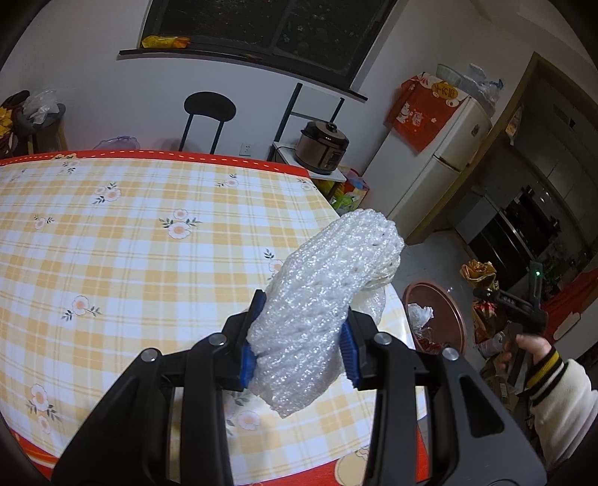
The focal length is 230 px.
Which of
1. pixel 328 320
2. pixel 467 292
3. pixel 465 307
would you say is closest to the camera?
pixel 328 320

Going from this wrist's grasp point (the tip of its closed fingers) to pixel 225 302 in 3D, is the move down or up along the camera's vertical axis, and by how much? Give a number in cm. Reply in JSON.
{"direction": "down", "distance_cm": 5.1}

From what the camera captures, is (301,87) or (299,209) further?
(301,87)

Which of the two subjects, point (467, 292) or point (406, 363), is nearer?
point (406, 363)

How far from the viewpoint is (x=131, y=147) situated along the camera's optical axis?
912 millimetres

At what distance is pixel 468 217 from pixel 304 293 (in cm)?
340.1

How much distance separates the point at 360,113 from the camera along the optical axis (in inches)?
57.89

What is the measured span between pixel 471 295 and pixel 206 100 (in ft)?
9.281

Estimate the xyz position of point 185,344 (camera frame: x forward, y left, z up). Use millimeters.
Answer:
(237, 140, -128)

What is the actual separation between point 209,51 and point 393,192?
1.498 metres

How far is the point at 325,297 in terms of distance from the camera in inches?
3.87

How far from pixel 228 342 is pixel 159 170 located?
479mm

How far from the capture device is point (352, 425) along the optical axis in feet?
0.753

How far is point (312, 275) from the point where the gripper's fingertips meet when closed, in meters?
0.031

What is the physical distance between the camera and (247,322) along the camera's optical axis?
8.7 cm

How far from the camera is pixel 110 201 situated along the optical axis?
1.033 feet

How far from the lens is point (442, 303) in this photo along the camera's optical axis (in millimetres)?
555

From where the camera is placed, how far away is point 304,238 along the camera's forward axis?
440 millimetres

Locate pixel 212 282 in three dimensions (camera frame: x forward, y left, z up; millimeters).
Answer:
(309, 125, -61)

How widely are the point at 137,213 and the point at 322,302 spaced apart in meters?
0.380

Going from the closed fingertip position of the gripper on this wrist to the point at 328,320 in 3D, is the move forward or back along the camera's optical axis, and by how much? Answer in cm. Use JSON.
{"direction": "back", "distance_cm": 3.9}

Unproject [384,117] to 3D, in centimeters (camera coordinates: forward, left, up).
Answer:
(156.3, -67.3, 97.8)

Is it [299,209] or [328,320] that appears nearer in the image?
[328,320]

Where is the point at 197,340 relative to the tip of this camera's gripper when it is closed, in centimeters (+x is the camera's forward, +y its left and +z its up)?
(11.7, 12.6, -9.0)

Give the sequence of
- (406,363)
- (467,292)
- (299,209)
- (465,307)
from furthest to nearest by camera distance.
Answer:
(467,292) > (465,307) > (299,209) > (406,363)

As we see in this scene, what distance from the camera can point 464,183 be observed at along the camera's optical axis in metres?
1.513

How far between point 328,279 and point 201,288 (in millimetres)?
248
